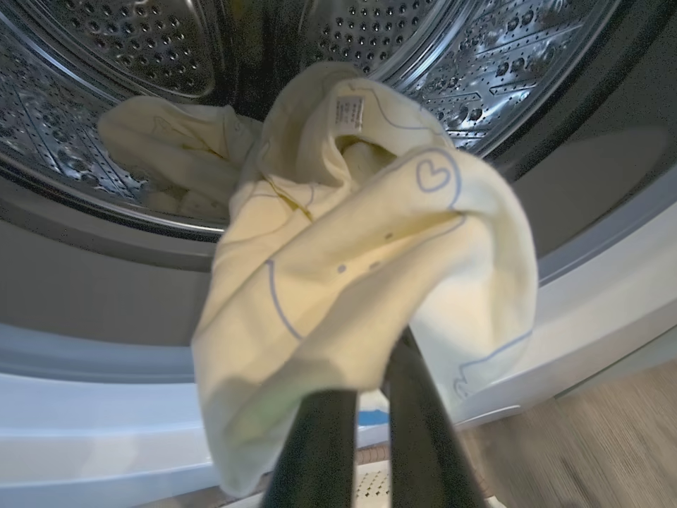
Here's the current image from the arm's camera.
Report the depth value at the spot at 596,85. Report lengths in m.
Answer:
It's about 0.135m away.
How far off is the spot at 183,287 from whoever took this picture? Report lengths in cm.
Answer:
Approximately 19.0cm.
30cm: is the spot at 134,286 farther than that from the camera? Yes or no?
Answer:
No.
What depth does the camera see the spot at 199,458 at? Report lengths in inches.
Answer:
About 8.7in.
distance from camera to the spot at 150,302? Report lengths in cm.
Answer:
Its depth is about 17.7cm.
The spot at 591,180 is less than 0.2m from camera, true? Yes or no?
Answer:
Yes.
